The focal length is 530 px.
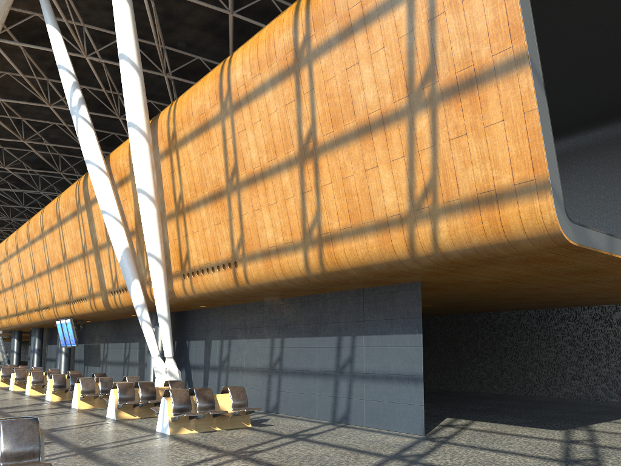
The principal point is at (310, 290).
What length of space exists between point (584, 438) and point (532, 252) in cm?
466

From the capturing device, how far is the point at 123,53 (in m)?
13.6

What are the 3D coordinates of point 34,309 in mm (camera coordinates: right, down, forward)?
(-14356, 941, 27847)

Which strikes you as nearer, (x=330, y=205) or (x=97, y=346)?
(x=330, y=205)

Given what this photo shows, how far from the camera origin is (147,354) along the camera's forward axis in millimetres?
19099

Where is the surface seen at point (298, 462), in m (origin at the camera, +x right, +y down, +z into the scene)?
(-0.18, 2.54, 7.93)

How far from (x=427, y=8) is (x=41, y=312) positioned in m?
25.1

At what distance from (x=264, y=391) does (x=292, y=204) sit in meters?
6.05

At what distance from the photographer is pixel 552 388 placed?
19.2 m

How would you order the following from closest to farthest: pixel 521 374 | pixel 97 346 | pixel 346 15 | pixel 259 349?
pixel 346 15
pixel 259 349
pixel 521 374
pixel 97 346

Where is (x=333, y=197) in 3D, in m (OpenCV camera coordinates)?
(0.43, -1.71, 9.75)

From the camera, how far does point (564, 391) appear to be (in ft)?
61.7

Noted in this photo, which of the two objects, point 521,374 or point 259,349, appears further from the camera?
point 521,374

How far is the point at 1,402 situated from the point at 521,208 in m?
16.8

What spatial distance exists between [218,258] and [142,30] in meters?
19.3

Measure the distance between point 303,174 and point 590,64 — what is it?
8.11 meters

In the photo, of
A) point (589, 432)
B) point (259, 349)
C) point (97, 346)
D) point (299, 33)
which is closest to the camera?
point (299, 33)

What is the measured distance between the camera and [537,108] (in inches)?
265

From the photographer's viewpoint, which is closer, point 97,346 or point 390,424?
point 390,424

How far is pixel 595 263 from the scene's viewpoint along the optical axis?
27.8ft

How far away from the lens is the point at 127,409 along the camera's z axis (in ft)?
42.8

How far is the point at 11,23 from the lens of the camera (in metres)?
25.1

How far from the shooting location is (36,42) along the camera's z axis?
26.9 metres
